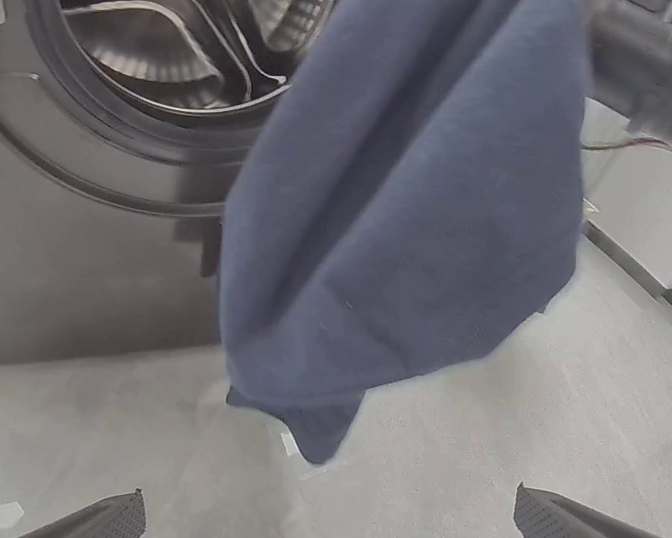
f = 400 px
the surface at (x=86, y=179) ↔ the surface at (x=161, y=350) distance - 267 millimetres.
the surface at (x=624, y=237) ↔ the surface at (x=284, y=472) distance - 2378 millimetres.
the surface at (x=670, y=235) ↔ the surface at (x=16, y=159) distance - 2612 millimetres.
